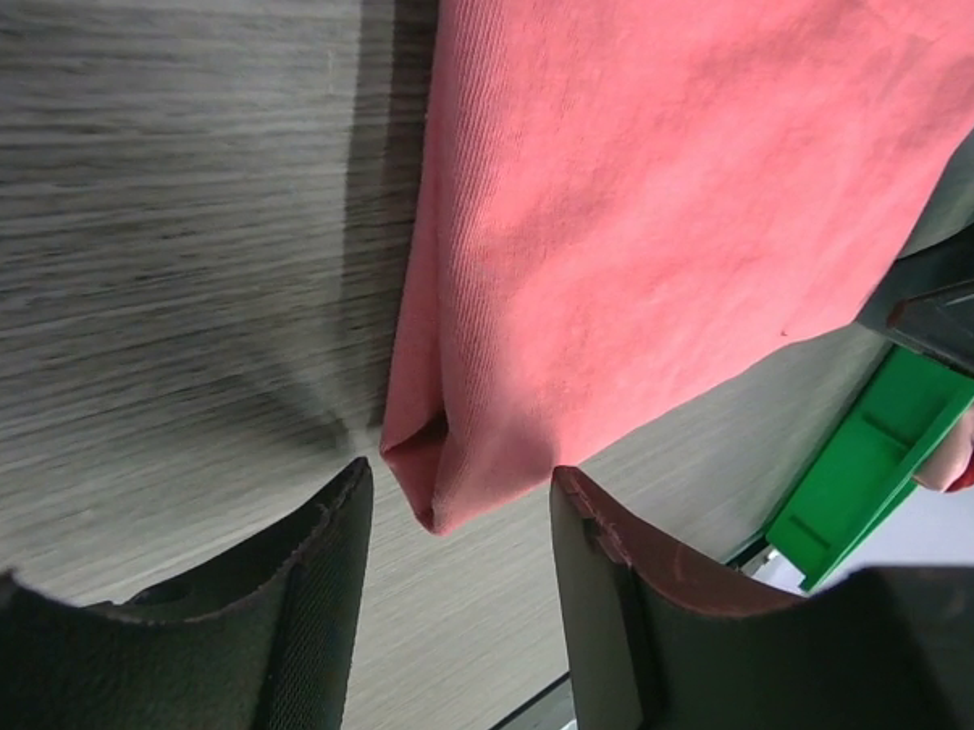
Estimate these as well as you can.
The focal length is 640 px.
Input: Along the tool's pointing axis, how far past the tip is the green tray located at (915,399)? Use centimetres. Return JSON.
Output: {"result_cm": 20.5}
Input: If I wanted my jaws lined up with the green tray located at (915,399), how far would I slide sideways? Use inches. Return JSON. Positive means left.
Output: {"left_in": -12.7}
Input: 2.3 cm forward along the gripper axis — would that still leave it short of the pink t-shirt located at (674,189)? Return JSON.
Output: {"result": true}
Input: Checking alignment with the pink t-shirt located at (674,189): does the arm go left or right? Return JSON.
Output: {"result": "right"}
